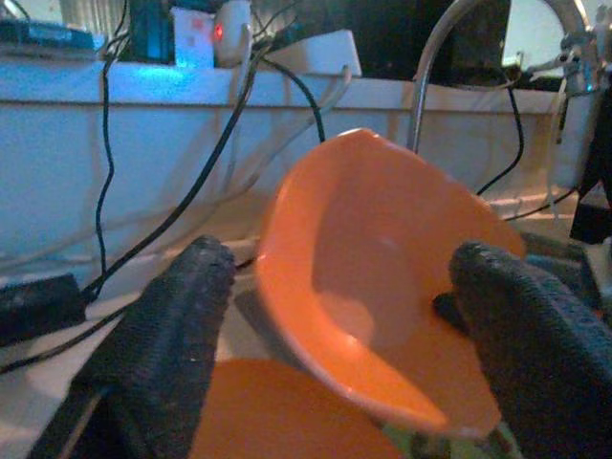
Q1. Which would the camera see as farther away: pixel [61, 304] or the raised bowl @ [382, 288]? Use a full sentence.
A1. Between pixel [61, 304] and the raised bowl @ [382, 288], the more distant from the lens is pixel [61, 304].

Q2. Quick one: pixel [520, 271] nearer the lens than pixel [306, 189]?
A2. Yes

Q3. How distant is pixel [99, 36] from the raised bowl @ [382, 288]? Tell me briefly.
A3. Straight-line distance, the raised bowl @ [382, 288] to pixel [99, 36]: 11.7 in.

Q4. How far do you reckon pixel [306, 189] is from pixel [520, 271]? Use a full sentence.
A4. distance from pixel [306, 189] to pixel [520, 271] is roughly 6.6 in

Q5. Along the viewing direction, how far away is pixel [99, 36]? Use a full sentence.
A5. The camera is separated from pixel [99, 36] by 12.1 in.

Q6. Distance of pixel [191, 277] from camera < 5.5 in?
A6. Yes

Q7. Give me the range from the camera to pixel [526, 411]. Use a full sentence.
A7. Pixel [526, 411] lies at roughly 2.8 in from the camera.

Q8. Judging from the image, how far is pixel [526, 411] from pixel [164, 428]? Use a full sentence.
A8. The distance separating pixel [526, 411] and pixel [164, 428] is roughly 2.5 in.

